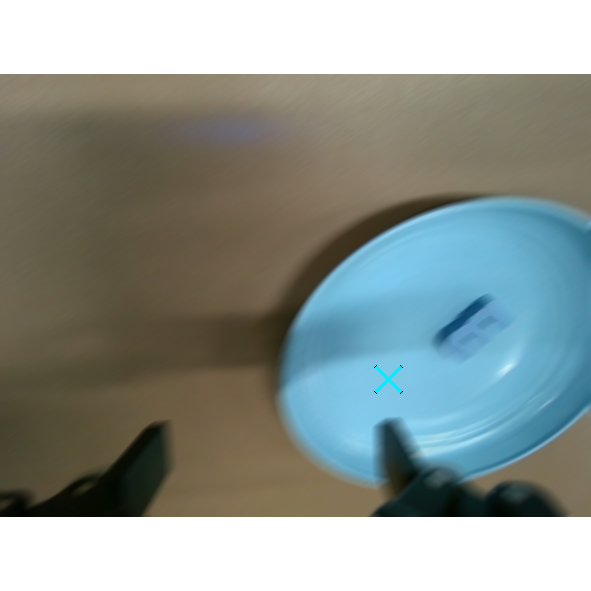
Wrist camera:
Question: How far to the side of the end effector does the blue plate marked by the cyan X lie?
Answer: 68 mm to the right

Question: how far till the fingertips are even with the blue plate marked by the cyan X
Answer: 58 mm

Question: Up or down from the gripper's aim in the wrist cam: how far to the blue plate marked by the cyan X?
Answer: 2 mm up

